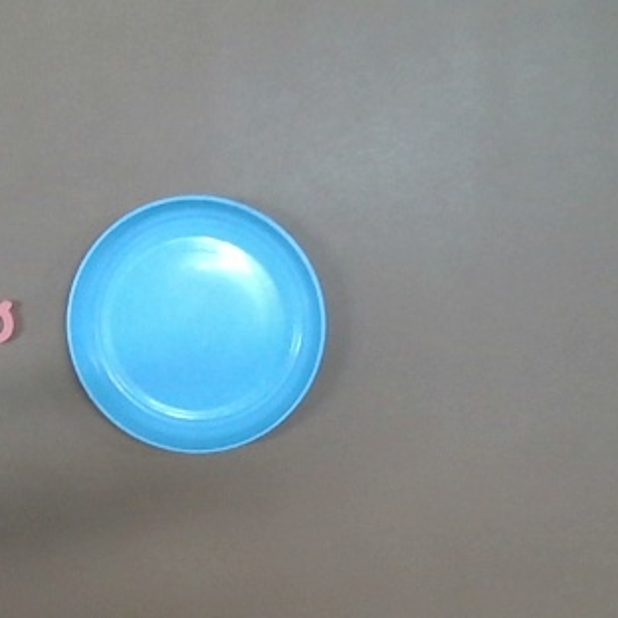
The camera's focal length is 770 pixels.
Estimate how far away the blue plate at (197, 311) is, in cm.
59.0
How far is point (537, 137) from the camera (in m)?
0.58
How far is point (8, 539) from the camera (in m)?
0.64
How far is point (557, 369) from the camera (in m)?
0.61
